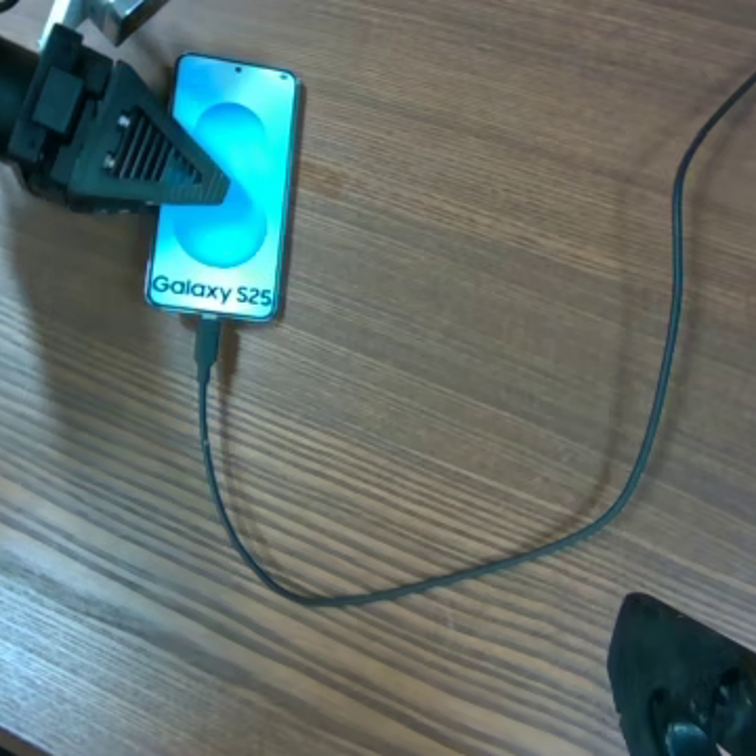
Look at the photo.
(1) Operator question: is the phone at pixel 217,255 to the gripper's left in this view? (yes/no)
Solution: yes
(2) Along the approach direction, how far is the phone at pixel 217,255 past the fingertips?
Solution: 0.290 meters
